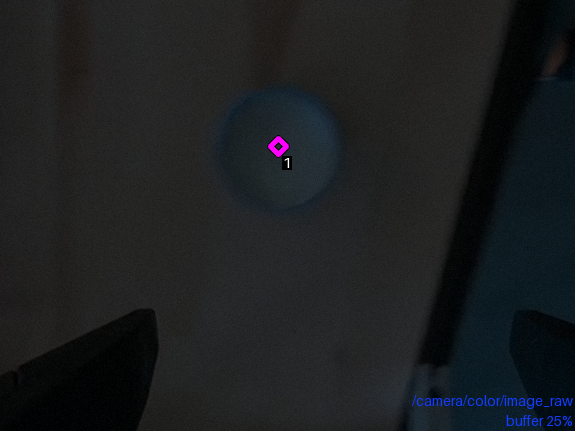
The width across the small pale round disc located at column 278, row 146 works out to 60 mm.
